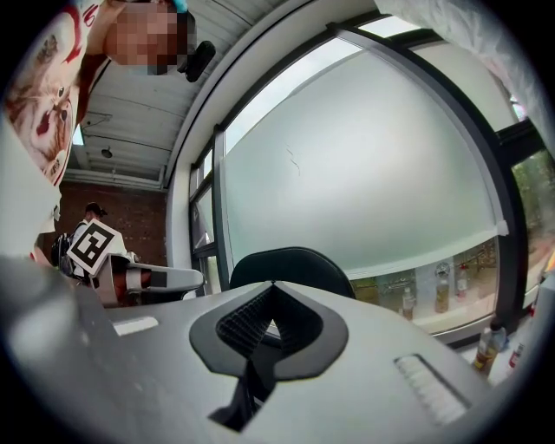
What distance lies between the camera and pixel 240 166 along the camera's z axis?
3.443 feet

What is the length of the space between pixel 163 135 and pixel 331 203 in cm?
248.9

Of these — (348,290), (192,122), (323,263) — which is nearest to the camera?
(348,290)

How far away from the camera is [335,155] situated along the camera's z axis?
0.551 m

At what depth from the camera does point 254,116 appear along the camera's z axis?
3.278ft

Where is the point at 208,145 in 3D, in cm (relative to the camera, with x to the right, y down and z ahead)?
(-95.3, -104.6, 161.4)

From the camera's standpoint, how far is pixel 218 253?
100.1cm

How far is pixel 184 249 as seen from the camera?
1.537 meters

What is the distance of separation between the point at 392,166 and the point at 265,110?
100.4 cm

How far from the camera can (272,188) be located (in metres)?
0.798

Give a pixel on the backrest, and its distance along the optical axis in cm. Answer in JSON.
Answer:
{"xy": [293, 264], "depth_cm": 31.0}

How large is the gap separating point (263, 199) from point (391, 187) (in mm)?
693

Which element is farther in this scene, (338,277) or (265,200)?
(265,200)

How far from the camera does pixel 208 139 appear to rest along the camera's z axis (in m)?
1.540

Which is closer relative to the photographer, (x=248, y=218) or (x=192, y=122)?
(x=248, y=218)

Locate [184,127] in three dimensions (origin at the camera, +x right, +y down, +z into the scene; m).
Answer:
(-1.193, -1.199, 1.305)

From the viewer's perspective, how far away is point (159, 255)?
6.585 feet

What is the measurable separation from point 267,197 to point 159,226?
2.650 metres
